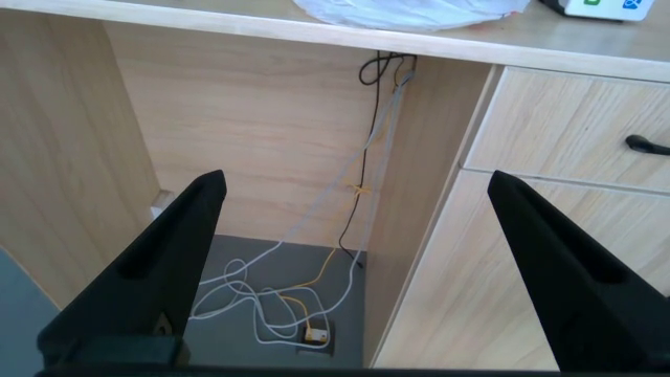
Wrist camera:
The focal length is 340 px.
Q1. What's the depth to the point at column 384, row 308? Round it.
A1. 77 centimetres

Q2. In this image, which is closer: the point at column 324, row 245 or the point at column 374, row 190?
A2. the point at column 374, row 190

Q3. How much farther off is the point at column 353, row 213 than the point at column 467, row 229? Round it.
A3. 66 centimetres

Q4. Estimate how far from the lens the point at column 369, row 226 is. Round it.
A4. 117 centimetres

